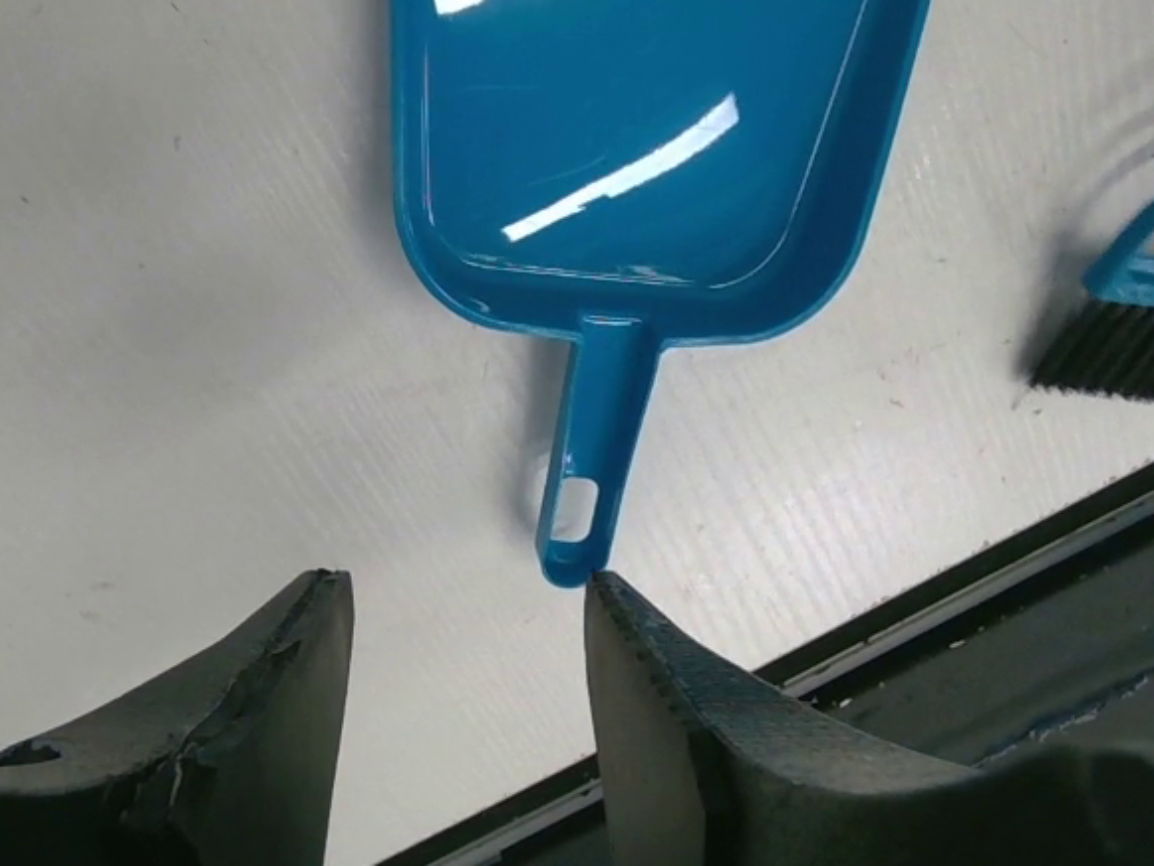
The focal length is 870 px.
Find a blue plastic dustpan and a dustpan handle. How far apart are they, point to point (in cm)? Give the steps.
Blue plastic dustpan: at (642, 144), depth ≈ 21.3 cm
Dustpan handle: at (614, 356), depth ≈ 22.1 cm
Gap in the image plane ≈ 5.2 cm
Depth gap = 22.1 - 21.3 = 0.8 cm
Straight-line distance = √(gap in the image plane² + depth gap²) = √(5.2² + 0.8²) = 5.3 cm
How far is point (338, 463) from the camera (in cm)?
23.9
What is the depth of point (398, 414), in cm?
23.5
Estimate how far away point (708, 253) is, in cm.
22.7
